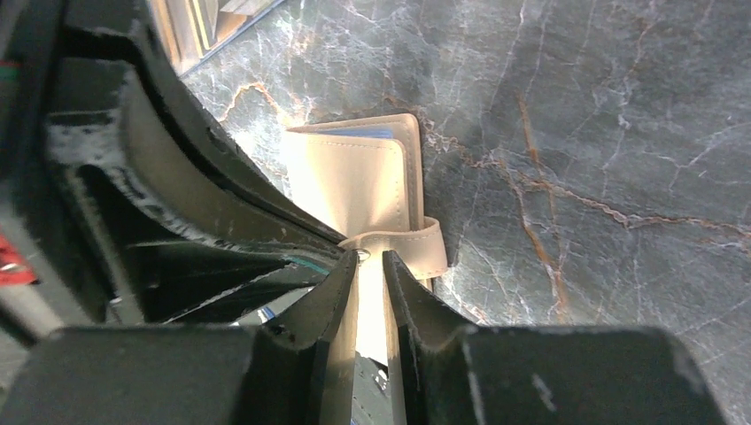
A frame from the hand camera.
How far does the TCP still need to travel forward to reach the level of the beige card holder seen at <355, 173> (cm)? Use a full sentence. Along where the gripper points, the separation between its tips and the beige card holder seen at <355, 173> is 3.2cm.
